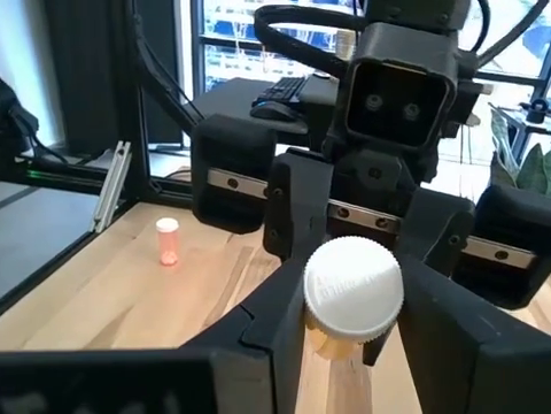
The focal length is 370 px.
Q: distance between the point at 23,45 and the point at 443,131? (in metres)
Around 3.020 metres.
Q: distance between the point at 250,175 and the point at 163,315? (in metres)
Around 0.307 metres.
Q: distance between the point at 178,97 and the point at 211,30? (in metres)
Around 3.056 metres.
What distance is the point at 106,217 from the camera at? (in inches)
23.9 inches, roughly.
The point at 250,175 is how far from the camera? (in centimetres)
Roughly 19.7 centimetres from the viewpoint.
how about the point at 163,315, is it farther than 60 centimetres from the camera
nope
